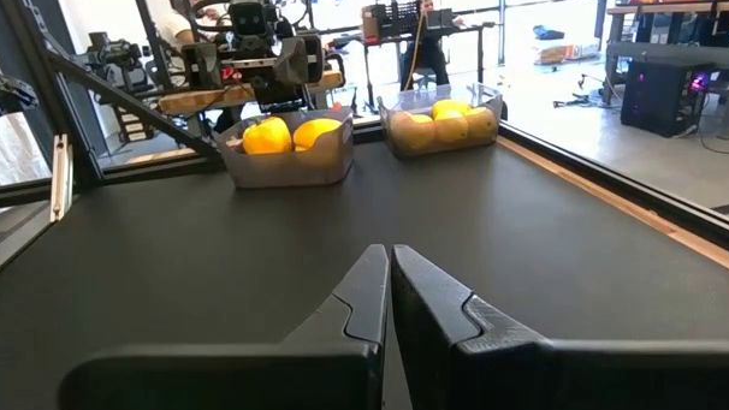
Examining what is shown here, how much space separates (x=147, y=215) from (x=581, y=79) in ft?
14.623

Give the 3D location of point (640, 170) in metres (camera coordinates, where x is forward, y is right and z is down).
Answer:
(2.295, 1.624, -0.205)

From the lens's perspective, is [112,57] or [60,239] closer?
[60,239]

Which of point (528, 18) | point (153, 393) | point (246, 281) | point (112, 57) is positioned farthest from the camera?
point (528, 18)

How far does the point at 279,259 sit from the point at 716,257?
0.413 metres

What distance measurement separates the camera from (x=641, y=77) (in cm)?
280.2

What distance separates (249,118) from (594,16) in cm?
530.1

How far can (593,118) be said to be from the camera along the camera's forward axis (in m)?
3.207

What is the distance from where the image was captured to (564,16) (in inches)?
180.85

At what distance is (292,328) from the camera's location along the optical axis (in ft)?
1.097

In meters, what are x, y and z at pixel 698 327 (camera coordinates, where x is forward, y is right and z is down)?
(0.290, 0.246, 0.091)

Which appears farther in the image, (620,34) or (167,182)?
(620,34)

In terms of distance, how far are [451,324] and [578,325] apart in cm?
29.3

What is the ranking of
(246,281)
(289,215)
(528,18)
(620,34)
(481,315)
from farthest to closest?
(528,18)
(620,34)
(289,215)
(246,281)
(481,315)

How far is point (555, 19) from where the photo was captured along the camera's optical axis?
4.606 meters

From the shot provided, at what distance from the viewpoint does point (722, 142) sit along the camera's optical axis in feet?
8.169

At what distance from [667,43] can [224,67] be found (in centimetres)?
334.1

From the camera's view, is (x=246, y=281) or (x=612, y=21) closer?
(x=246, y=281)

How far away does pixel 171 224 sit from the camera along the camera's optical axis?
53.0 cm

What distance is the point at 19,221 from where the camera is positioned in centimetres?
59.8

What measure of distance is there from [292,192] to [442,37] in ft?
13.172

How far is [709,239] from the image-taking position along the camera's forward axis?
37.2 cm

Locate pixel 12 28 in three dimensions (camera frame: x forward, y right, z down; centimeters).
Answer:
(56.7, -52.6, -26.4)
